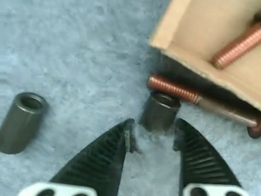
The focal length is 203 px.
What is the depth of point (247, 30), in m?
0.095
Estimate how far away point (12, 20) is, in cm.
10.7
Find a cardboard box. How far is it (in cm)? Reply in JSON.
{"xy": [199, 10], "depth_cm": 10.1}
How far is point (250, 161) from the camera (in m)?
0.129
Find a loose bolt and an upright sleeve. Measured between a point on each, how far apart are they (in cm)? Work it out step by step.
Loose bolt: pixel (217, 107), depth ≈ 11.0 cm
Upright sleeve: pixel (160, 110), depth ≈ 10.8 cm
Difference across the image ≈ 3.1 cm
Depth difference = 11.0 - 10.8 = 0.2 cm
Distance = √(difference across the image² + depth difference²) = √(3.1² + 0.2²) = 3.1 cm
